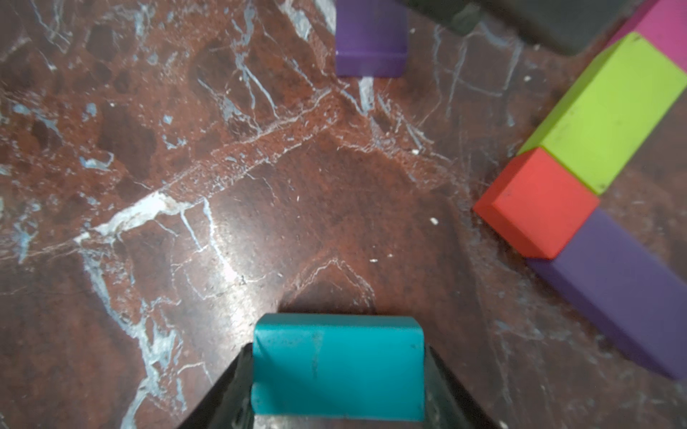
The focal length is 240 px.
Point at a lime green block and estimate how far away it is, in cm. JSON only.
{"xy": [592, 133], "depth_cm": 9.5}
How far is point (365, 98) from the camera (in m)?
0.113
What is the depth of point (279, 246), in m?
0.109
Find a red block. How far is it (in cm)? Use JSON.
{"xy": [535, 204], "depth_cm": 9.3}
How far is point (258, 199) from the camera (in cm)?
11.1
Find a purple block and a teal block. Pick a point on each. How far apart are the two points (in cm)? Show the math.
Purple block: at (370, 21), depth ≈ 10.0 cm
Teal block: at (337, 367), depth ≈ 8.4 cm
Gap in the image plane ≈ 12.5 cm
Depth gap = 10.0 - 8.4 = 1.6 cm
Straight-line distance = √(gap in the image plane² + depth gap²) = √(12.5² + 1.6²) = 12.6 cm
